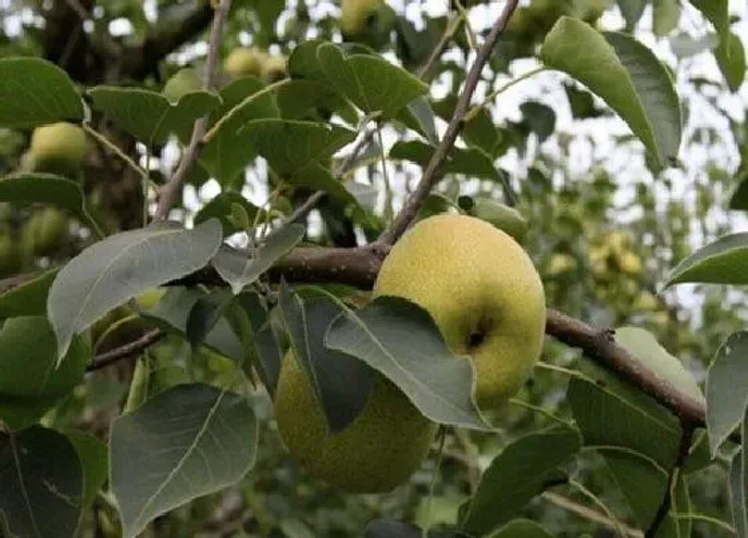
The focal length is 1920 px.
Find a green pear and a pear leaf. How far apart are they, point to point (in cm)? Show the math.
Green pear: pixel (473, 297), depth ≈ 82.3 cm
Pear leaf: pixel (124, 273), depth ≈ 75.9 cm
Gap in the image plane ≈ 14.1 cm
Depth gap = 82.3 − 75.9 = 6.4 cm
Distance = √(gap in the image plane² + depth gap²) = √(14.1² + 6.4²) = 15.5 cm
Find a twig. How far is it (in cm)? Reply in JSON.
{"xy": [126, 350], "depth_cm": 94.6}
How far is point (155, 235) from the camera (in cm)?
79.3
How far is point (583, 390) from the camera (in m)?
0.943
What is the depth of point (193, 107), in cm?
88.8
